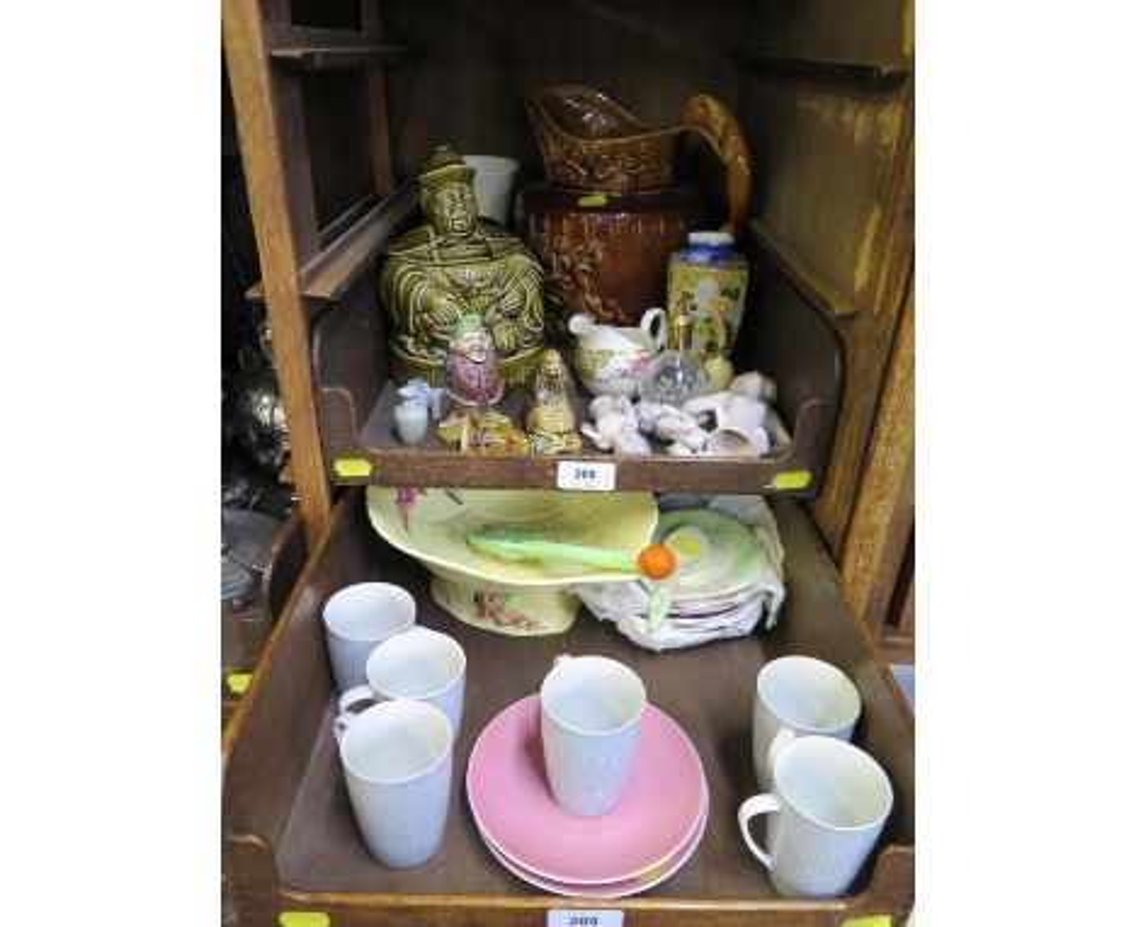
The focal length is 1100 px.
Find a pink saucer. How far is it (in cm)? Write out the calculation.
Pixel: (569, 835)
Endpoints: (467, 789), (700, 814)
Apparent size = √((700 − 467)² + (814 − 789)²) = 234 px
True size ≈ 16.6 cm
Depth = focal length × true size ÷ apparent size = 1100 × 16.6 ÷ 234 = 78.0 cm
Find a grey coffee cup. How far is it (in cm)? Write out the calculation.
Pixel: (399, 777)
Endpoints: (392, 702), (406, 867)
Apparent size = √((406 − 392)² + (867 − 702)²) = 166 px
True size ≈ 11.2 cm
Depth = focal length × true size ÷ apparent size = 1100 × 11.2 ÷ 166 = 74.2 cm
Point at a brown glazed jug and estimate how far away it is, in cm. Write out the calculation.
Pixel: (617, 200)
Endpoints: (547, 328), (695, 95)
Apparent size = √((695 − 547)² + (328 − 95)²) = 276 px
True size ≈ 25.9 cm
Depth = focal length × true size ÷ apparent size = 1100 × 25.9 ÷ 276 = 103.2 cm
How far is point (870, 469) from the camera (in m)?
0.81
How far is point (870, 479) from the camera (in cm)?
81.5
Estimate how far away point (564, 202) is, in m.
1.03
